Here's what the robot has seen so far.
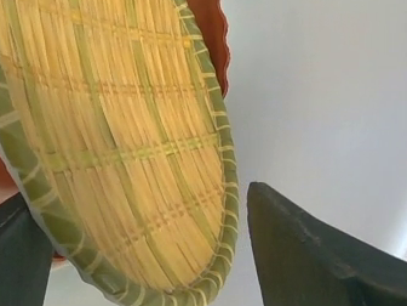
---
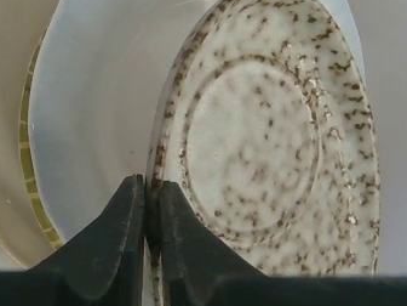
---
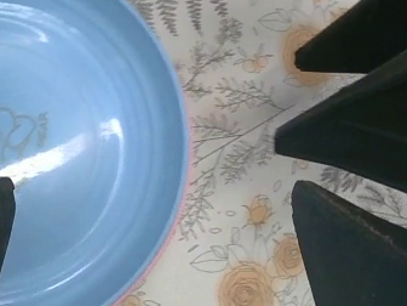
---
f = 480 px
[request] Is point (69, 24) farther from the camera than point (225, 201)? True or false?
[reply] false
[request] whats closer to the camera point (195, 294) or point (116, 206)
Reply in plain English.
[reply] Of point (195, 294) and point (116, 206), the shallower in depth is point (116, 206).
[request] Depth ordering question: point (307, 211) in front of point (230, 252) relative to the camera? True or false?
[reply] true
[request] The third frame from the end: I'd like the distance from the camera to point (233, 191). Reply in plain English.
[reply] The distance between the lens and point (233, 191) is 21.4cm.
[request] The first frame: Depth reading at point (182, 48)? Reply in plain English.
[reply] The range from the camera to point (182, 48) is 21.8cm.
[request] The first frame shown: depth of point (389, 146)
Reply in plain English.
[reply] Point (389, 146) appears at a camera distance of 23.7cm.
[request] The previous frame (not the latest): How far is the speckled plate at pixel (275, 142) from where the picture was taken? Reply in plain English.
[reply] Seen from the camera, the speckled plate at pixel (275, 142) lies at a depth of 17.9cm.
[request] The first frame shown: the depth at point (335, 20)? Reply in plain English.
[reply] The estimated depth of point (335, 20) from the camera is 24.9cm.
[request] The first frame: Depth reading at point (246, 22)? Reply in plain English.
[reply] The range from the camera to point (246, 22) is 28.1cm.
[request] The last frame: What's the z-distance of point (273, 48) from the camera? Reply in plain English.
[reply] In camera coordinates, point (273, 48) has a depth of 33.9cm.
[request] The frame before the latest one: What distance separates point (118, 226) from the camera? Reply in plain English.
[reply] Point (118, 226) has a depth from the camera of 10.3cm.
